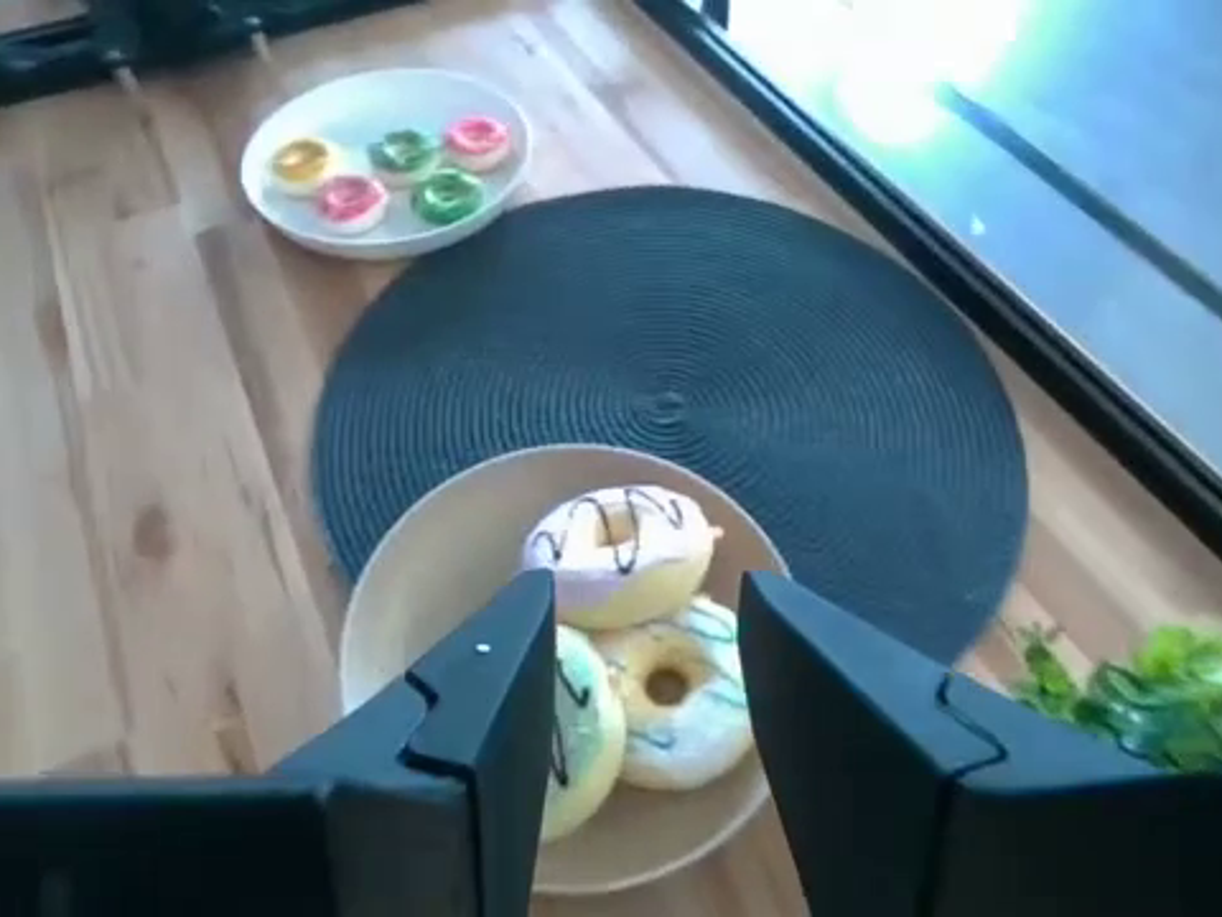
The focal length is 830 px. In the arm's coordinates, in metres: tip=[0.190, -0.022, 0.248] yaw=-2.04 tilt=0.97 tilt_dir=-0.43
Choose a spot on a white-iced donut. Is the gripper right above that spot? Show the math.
White-iced donut: at (586, 729)
Where the gripper would land: (646, 877)
Error right in the image: about -0.021 m
Error up in the image: about 0.043 m
Image right, in the arm's axes = (cos(yaw), sin(yaw)) = (cos(-2.04), sin(-2.04)) = (-0.452, -0.892)
Image up, in the arm's axes = (-sin(yaw), cos(yaw)) = (0.892, -0.452)
Move = error right * image right + error up * image up = -0.021 * (-0.452, -0.892) + 0.043 * (0.892, -0.452) = (0.048, -0.001) m
New position = tip + move = (0.190, -0.022) + (0.048, -0.001) = (0.238, -0.023) m
Distance to move = sqrt(0.048^2 + (-0.001)^2) = 0.048 m
Lined up (within 0.02 m)? 0.048 >= 0.02, so no
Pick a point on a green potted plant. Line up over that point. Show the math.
Green potted plant: at (1164, 701)
Where the gripper would land: (646, 877)
Error right in the image: about 0.145 m
Error up in the image: about 0.029 m
Image right, in the arm's axes = (cos(yaw), sin(yaw)) = (cos(-2.04), sin(-2.04)) = (-0.452, -0.892)
Image up, in the arm's axes = (-sin(yaw), cos(yaw)) = (0.892, -0.452)
Move = error right * image right + error up * image up = 0.145 * (-0.452, -0.892) + 0.029 * (0.892, -0.452) = (-0.040, -0.142) m
New position = tip + move = (0.190, -0.022) + (-0.040, -0.142) = (0.150, -0.164) m
Distance to move = sqrt((-0.040)^2 + (-0.142)^2) = 0.148 m
Lined up before moving (within 0.02 m)? 0.148 >= 0.02, so no
